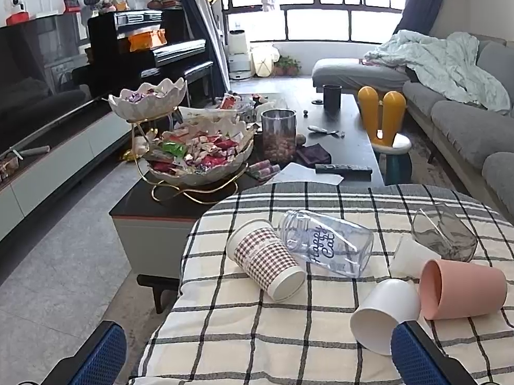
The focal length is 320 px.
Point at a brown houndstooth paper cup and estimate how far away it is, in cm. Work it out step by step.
Location: (255, 247)
Edges: (237, 228), (298, 289)
Apparent size = sqrt((298 - 237)**2 + (289 - 228)**2) = 86 px
Real size ~ 10.8 cm
Depth = focal length * real size / apparent size = 320 * 10.8 / 86 = 40.2 cm
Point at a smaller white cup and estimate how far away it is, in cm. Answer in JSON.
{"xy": [411, 256], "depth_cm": 38.7}
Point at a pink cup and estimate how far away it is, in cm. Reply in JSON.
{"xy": [452, 289], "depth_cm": 30.6}
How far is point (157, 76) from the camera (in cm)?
227.6
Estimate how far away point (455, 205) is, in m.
0.531
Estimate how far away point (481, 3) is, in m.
1.874
